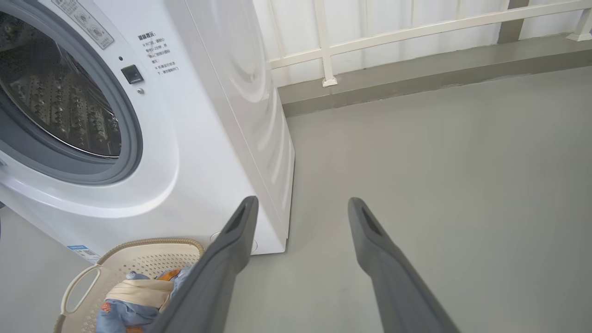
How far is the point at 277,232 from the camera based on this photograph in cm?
48.8

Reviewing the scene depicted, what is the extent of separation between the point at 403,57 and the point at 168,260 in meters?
1.24

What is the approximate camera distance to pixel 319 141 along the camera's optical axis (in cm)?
87.8

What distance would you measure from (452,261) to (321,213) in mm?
298

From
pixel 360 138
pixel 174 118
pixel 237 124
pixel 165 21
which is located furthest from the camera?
pixel 360 138

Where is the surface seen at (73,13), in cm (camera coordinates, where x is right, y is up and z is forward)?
(-25.8, 17.8, 25.0)

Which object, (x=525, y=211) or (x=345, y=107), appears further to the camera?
(x=345, y=107)

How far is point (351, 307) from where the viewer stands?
1.388 ft

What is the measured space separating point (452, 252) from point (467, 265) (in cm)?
3.3

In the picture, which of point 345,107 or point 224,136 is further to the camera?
point 345,107

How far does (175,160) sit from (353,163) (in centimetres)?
52.8

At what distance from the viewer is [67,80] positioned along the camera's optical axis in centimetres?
50.8

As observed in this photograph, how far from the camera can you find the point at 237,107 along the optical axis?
37.7 cm

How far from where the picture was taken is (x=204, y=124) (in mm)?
320

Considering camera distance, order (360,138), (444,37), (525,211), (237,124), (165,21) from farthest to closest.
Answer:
(444,37)
(360,138)
(525,211)
(237,124)
(165,21)

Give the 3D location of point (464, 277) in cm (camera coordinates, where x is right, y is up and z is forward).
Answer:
(31.3, -20.6, 41.2)

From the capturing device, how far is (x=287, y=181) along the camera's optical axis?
2.147ft

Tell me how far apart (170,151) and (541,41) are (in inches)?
57.62

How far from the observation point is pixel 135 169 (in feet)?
1.34

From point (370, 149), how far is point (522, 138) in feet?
1.39

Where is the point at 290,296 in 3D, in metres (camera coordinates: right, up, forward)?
(-0.010, -0.269, 0.467)

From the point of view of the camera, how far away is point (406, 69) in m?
1.03

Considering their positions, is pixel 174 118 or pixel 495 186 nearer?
pixel 174 118
